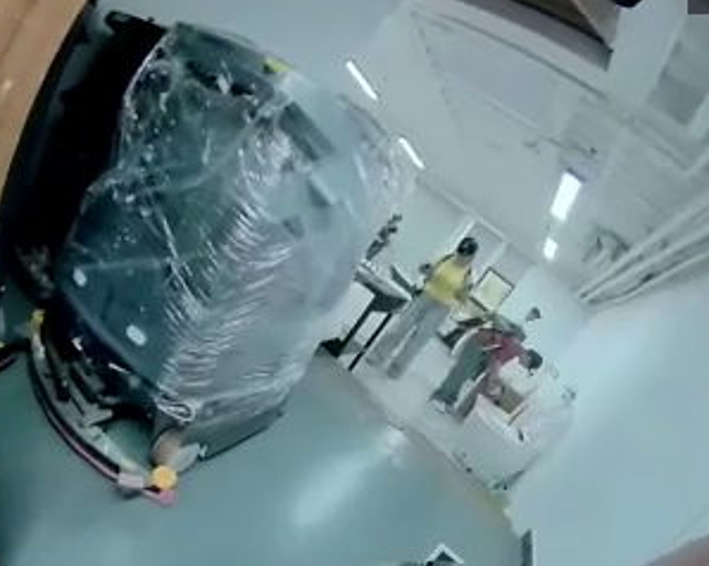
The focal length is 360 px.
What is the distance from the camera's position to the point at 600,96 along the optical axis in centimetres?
194.3

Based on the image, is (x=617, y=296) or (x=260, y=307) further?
(x=617, y=296)

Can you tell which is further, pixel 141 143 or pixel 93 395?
pixel 93 395

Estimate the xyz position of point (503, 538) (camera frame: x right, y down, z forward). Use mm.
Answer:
(819, 1424, 1560)

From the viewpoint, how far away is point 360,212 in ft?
3.085

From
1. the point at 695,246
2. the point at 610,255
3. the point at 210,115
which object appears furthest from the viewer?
the point at 610,255

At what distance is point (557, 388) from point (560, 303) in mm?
1542

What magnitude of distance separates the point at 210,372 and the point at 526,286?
472.6 cm

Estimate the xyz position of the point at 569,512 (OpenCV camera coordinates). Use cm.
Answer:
(111.7, 115.8, 138.9)

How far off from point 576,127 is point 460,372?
2.678m

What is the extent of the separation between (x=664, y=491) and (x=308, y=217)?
1523mm

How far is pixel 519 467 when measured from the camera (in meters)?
2.548

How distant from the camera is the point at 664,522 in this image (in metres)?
0.746

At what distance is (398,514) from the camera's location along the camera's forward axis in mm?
1331

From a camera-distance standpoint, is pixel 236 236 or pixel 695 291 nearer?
pixel 236 236

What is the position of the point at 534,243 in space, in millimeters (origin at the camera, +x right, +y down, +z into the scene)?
(2481, -658, 4807)

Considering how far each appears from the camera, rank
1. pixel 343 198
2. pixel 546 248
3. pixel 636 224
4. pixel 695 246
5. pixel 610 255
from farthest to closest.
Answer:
pixel 546 248 > pixel 610 255 > pixel 636 224 > pixel 695 246 > pixel 343 198

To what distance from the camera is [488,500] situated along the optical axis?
2.070 m

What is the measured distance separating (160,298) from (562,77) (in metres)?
2.561

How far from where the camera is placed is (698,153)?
5.092 ft

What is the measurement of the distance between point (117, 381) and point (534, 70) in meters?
3.112

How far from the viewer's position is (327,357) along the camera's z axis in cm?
253.1

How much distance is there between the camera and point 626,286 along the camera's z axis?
12.060 feet
